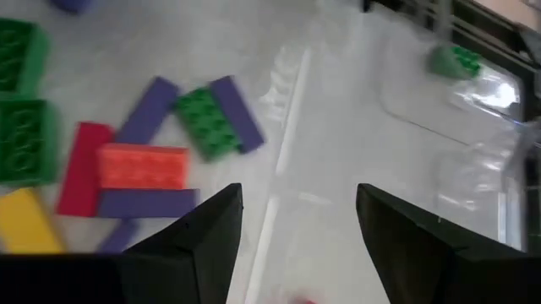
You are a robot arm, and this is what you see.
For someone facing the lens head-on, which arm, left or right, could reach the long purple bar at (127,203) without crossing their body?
right
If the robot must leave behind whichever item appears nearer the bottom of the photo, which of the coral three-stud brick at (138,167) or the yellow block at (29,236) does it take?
the coral three-stud brick
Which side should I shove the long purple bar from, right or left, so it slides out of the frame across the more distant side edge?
left
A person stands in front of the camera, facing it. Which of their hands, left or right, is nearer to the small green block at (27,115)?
right
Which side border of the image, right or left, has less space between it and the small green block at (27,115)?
left
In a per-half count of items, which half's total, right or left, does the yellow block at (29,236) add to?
left
